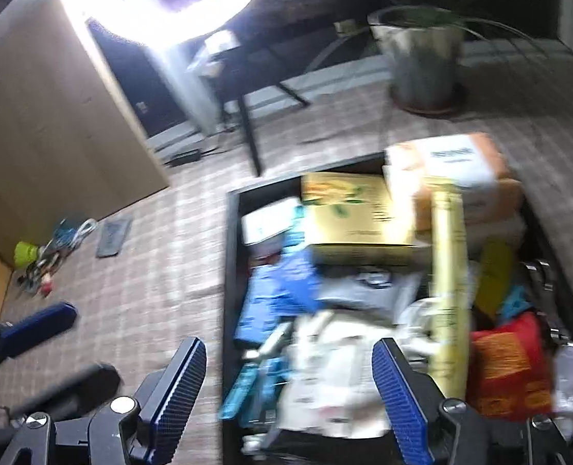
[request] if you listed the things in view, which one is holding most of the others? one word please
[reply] bin
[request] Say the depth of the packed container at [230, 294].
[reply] Approximately 0.282 meters.
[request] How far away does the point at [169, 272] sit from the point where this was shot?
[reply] Approximately 0.378 meters.
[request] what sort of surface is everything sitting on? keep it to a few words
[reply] a pale wood-look tabletop
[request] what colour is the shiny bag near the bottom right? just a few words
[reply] mostly red
